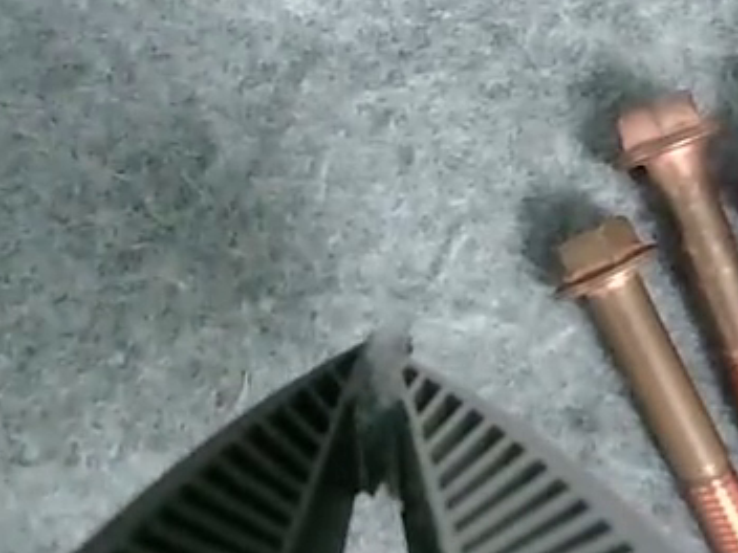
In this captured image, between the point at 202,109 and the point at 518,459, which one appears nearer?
the point at 518,459

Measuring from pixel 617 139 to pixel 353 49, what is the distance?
0.054 meters

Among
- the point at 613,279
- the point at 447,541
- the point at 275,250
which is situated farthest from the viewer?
the point at 275,250

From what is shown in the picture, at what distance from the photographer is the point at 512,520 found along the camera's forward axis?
96 mm

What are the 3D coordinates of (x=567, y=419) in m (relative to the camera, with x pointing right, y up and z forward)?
(0.036, -0.026, 0.172)

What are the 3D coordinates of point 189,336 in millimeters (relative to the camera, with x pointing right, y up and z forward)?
(-34, -11, 182)

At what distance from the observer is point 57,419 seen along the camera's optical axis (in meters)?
0.184

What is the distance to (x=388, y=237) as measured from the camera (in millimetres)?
179

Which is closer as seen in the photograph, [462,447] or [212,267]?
[462,447]

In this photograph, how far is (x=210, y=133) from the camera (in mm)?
186

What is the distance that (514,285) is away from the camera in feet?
0.576

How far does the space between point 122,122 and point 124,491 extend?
7.1 centimetres

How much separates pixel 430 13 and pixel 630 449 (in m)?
0.090

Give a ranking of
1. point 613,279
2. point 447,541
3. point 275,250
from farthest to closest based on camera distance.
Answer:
1. point 275,250
2. point 613,279
3. point 447,541

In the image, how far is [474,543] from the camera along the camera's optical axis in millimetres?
93

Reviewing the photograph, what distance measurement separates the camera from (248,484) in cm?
10.5

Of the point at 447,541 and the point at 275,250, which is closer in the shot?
the point at 447,541

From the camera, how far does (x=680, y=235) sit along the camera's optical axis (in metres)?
0.165

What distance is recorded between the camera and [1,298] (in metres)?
0.188

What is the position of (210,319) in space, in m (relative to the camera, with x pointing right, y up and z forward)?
(-0.030, -0.008, 0.182)

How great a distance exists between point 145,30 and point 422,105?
58mm

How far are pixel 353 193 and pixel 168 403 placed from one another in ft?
0.173

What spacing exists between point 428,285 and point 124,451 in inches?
2.55
